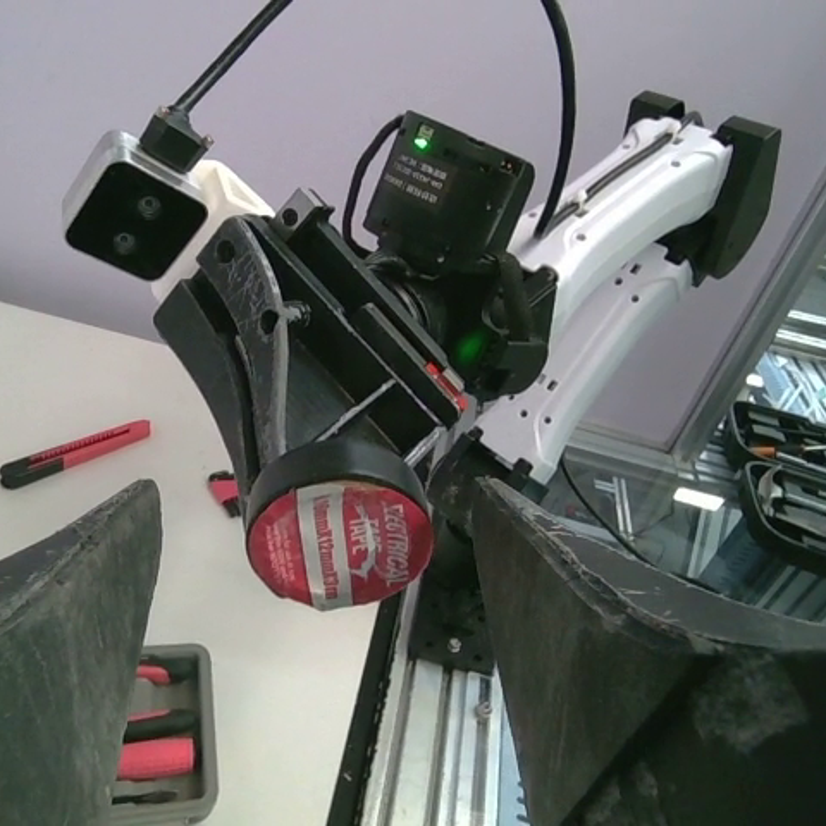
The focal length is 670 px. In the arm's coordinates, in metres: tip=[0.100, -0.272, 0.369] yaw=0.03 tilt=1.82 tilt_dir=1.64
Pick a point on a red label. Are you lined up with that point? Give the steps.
Red label: pixel (338, 542)
Spot straight below the gripper: (315, 497)
Error right in the image ≈ 0.007 m
Error up in the image ≈ -0.005 m
Image right, in the arm's axes = (cos(yaw), sin(yaw)) = (cos(0.03), sin(0.03)) = (1.000, 0.030)
Image up, in the arm's axes = (-sin(yaw), cos(yaw)) = (-0.030, 1.000)
Move = error right × image right + error up × image up = 0.007 × (1.000, 0.030) + (-0.005) × (-0.030, 1.000) = (0.007, -0.005) m
Goal = tip + move = (0.100, -0.272) + (0.007, -0.005) = (0.107, -0.277) m
Distance to move = √(0.007² + (-0.005)²) = 0.009 m
Lined up (within 0.02 m)? 0.009 < 0.02, so yes
